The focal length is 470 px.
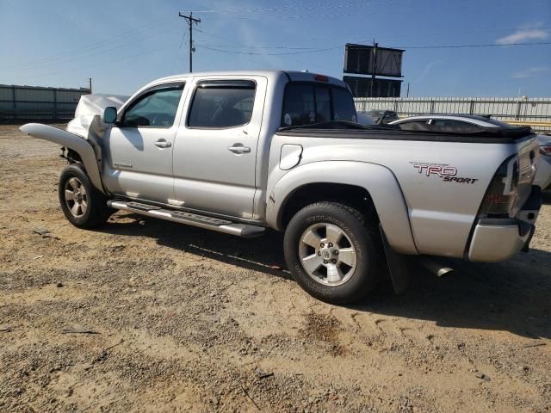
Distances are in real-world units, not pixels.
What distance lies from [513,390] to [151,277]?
3.15 metres

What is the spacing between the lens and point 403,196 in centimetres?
352

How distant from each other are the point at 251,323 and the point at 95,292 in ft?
4.88

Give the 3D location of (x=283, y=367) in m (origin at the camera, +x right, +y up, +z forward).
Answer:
(0.05, -1.04, 3.06)

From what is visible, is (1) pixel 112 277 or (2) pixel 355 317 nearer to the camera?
(2) pixel 355 317

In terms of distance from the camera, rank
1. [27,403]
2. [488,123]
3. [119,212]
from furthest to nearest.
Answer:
[488,123] > [119,212] > [27,403]

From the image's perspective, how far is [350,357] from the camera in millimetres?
3215

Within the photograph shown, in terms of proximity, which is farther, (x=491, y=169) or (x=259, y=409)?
(x=491, y=169)

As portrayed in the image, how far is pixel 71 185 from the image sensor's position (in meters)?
6.16

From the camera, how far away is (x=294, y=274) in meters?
4.18

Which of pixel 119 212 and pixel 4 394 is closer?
pixel 4 394

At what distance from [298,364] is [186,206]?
2468 mm

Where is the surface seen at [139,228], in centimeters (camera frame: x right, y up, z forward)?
(-180, -29, 628)

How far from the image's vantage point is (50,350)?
10.5ft

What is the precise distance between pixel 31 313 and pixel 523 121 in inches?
979

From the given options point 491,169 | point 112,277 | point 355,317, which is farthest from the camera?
point 112,277

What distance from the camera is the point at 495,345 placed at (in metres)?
3.41

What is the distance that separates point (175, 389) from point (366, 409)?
1.11 m

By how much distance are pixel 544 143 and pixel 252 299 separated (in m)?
6.50

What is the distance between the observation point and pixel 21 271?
15.2 ft

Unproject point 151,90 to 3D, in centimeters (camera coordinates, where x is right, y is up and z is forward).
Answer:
(-143, 133, 545)

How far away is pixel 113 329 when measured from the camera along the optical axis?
3.51m

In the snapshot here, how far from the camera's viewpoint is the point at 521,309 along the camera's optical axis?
13.2ft
